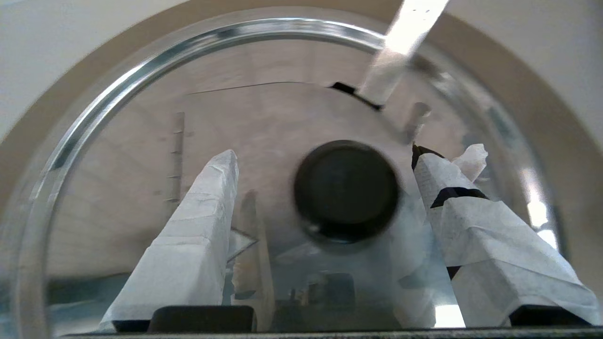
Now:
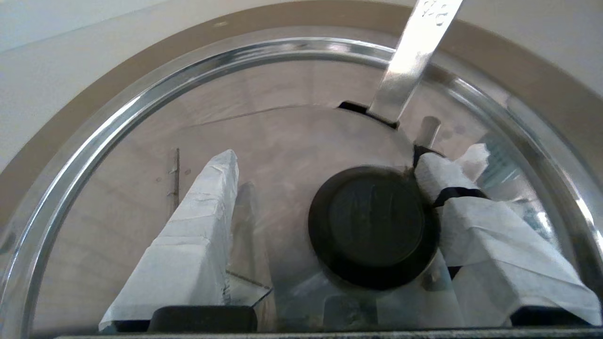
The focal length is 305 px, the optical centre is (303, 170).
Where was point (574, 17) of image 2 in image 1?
[562, 20]
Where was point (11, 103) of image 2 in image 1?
[25, 56]
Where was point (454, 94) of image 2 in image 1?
[439, 84]
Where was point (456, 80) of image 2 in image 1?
[442, 71]
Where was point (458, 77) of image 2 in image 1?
[444, 69]
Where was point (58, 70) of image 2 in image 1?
[71, 28]
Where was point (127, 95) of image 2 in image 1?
[138, 59]
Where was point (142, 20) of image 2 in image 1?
out of view
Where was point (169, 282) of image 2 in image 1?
on the gripper
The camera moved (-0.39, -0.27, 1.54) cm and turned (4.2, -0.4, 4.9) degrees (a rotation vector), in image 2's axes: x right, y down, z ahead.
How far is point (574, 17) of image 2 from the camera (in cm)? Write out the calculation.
In image 1: (562, 20)
Lens distortion: small
Corrected for the turn = (562, 20) rotated by (-4.2, 0.4, -4.9) degrees = (544, 25)
Parallax in x = 544 - 574 = -30 px
Pixels from centre = 544 - 303 = 241 px
Depth = (focal length × move right - pixels from centre × move ahead) / parallax = (305 × (-0.39) - 241 × 1.54) / (-30) = (-118.95 - 371.14) / (-30) = -490.09 / (-30) = 16.3 cm
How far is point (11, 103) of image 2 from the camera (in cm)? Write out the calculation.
In image 1: (25, 56)
Lens distortion: small
Corrected for the turn = (25, 56) rotated by (-4.2, 0.4, -4.9) degrees = (27, 105)
Parallax in x = 27 - 11 = 16 px
Pixels from centre = 27 - 303 = -276 px
Depth = (focal length × move right - pixels from centre × move ahead) / parallax = (305 × (-0.39) - (-276) × 1.54) / 16 = (-118.95 - (-425.04)) / 16 = 306.09 / 16 = 19.1 cm
